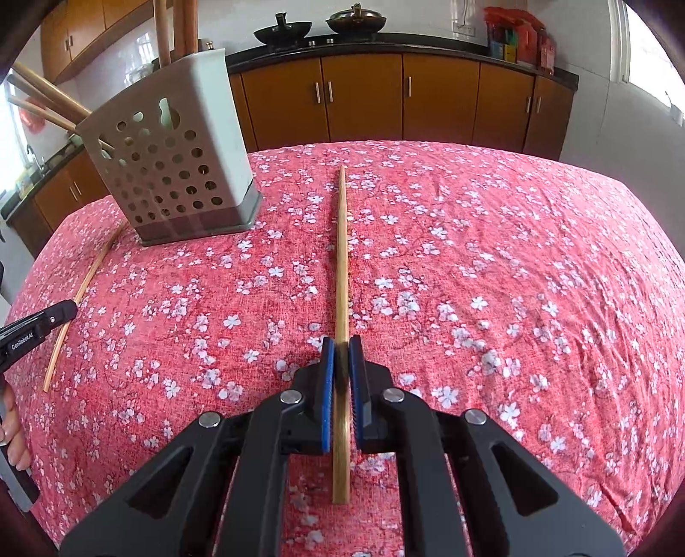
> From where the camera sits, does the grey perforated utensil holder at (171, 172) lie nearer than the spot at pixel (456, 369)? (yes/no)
no
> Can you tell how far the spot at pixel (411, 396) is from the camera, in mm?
Looks like 74 millimetres.
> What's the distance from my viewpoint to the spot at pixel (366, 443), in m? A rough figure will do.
0.06 metres.
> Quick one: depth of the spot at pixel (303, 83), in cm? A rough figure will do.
That's 94 centimetres.
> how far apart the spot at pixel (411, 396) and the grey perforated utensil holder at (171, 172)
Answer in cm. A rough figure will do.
It comes to 20 centimetres.
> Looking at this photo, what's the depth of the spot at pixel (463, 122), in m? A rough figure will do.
About 1.09 metres.
